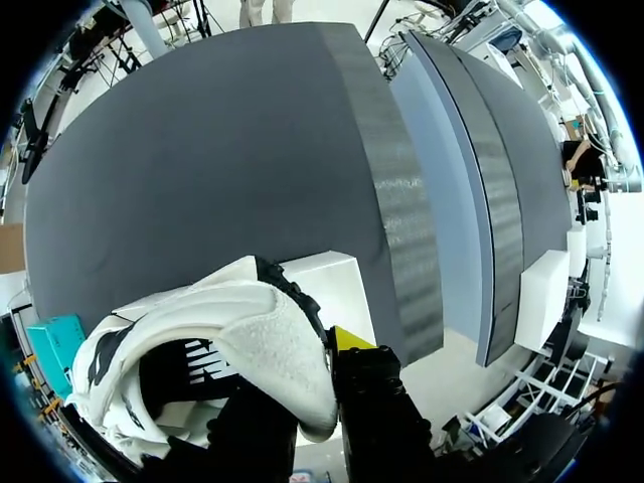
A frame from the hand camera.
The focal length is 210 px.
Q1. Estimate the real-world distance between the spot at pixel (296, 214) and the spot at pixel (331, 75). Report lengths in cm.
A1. 34.6 cm

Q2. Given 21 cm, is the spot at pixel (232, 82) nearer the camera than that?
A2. nope

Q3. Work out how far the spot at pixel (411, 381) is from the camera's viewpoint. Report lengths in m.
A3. 1.356 m

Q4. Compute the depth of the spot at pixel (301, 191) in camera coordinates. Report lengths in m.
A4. 0.374 m

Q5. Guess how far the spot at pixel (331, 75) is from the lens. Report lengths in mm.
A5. 375 mm

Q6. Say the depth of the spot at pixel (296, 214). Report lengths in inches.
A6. 14.7 in

